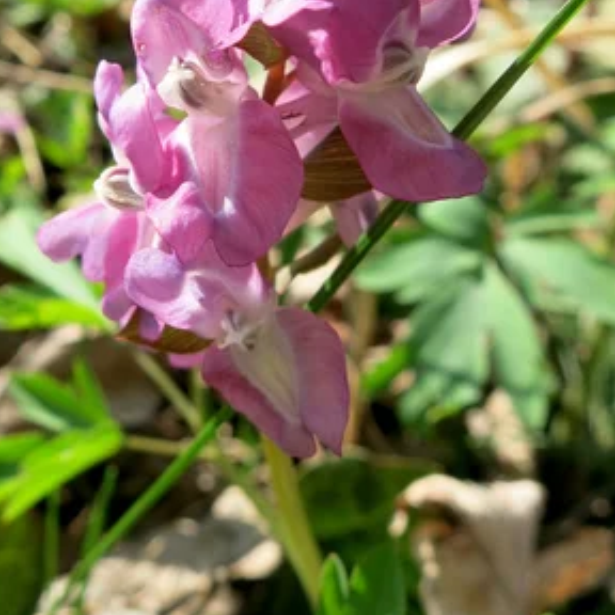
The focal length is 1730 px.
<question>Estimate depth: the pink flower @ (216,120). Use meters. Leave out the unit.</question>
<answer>0.145</answer>
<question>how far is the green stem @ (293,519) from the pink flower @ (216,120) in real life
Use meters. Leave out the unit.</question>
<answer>0.046</answer>
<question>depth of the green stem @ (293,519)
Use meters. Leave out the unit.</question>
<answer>0.169</answer>
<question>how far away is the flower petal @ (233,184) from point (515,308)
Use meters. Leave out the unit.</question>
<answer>0.081</answer>
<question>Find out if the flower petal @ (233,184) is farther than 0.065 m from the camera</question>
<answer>Yes</answer>
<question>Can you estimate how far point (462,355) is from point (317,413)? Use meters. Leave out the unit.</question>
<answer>0.066</answer>
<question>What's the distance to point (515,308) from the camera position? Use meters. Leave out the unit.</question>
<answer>0.211</answer>
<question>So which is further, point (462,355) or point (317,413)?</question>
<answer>point (462,355)</answer>
